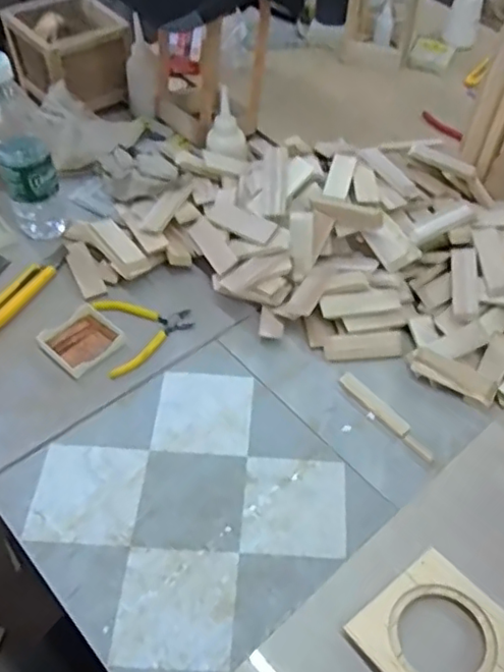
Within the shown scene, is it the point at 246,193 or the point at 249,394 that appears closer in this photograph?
the point at 249,394

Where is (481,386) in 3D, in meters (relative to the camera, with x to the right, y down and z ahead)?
(0.268, 0.059, 0.683)

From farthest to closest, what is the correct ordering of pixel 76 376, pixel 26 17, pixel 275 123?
pixel 275 123 > pixel 26 17 > pixel 76 376

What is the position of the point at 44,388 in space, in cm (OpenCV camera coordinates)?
(-23.1, 5.9, 68.6)

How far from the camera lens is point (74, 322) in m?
0.735

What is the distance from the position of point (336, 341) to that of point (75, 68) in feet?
1.989

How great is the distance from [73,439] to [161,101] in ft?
1.896

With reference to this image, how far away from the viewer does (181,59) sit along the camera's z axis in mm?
1082

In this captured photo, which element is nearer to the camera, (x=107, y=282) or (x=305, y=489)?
(x=305, y=489)

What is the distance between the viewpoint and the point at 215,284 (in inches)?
29.35

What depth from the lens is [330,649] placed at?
0.518 meters

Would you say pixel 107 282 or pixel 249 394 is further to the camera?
pixel 107 282

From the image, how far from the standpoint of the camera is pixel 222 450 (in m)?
0.652

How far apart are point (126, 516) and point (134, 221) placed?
39.3 cm

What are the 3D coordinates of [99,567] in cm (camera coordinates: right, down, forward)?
(-14.3, 21.8, 56.4)

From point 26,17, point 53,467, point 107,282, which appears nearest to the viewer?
point 53,467

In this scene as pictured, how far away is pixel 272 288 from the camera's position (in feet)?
2.415

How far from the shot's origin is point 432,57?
1140 mm

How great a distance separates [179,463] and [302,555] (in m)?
0.162

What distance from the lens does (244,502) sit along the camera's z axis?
60.5cm

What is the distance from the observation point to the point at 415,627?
0.516 m

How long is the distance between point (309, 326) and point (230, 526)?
0.267 meters

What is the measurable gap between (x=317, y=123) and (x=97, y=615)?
3.176 ft
